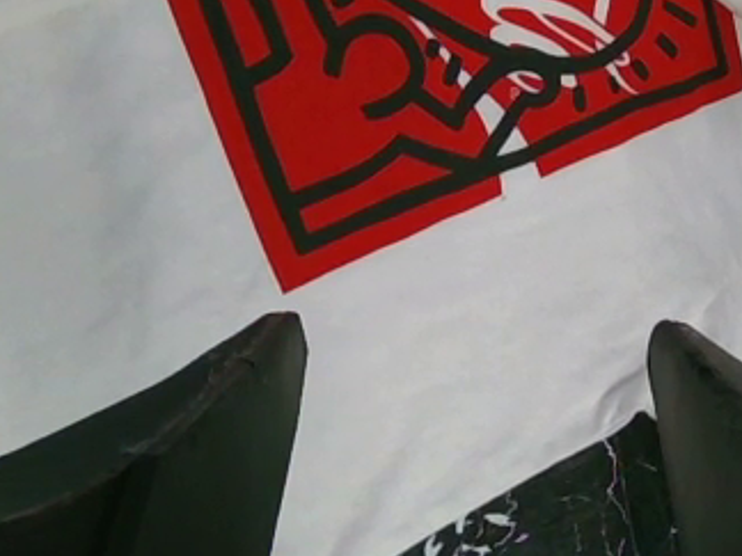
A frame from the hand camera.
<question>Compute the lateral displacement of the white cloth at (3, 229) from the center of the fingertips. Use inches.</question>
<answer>6.1 inches left or so.</answer>
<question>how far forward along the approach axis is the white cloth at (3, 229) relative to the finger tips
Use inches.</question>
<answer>The white cloth at (3, 229): 4.0 inches.</answer>
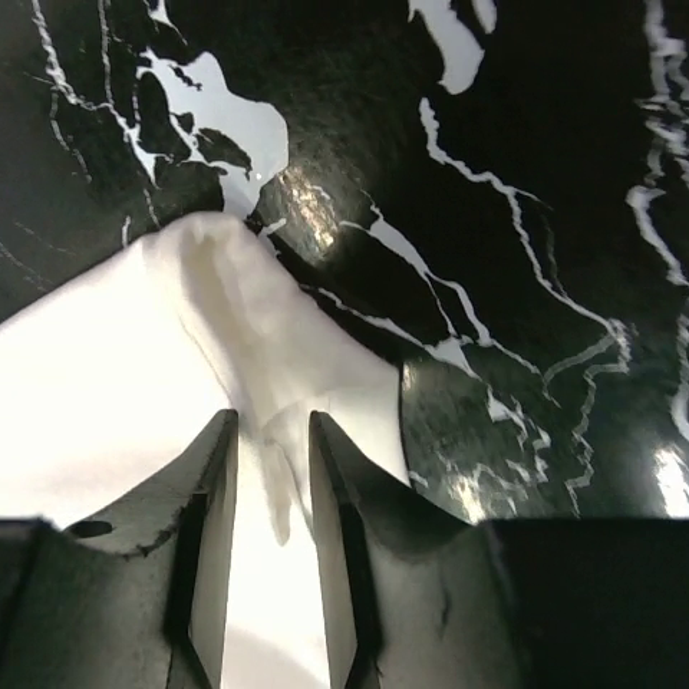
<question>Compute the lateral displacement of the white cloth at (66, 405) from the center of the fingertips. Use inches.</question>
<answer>2.9 inches left or so.</answer>
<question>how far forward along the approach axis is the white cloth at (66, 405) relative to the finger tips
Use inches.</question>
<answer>The white cloth at (66, 405): 1.3 inches.</answer>
